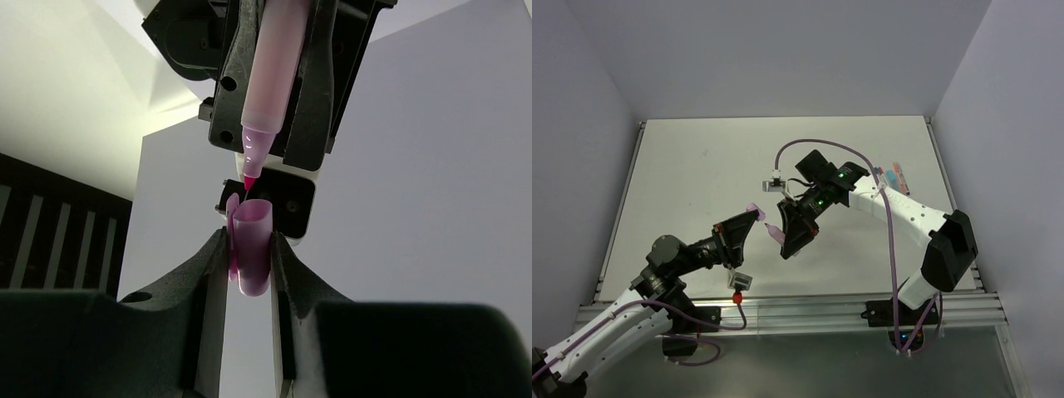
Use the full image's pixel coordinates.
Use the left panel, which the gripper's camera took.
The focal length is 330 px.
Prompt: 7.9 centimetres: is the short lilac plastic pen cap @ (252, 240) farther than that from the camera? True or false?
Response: True

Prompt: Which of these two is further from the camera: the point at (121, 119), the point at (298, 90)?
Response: The point at (121, 119)

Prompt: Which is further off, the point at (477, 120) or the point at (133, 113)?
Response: The point at (133, 113)

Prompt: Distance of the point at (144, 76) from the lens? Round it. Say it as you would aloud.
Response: Ninety centimetres

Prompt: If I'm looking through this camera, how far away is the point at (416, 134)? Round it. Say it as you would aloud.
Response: Seventy-four centimetres

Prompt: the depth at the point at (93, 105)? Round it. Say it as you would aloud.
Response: One hundred centimetres

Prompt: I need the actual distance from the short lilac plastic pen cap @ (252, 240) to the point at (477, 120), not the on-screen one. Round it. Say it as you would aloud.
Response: Seventy-three centimetres

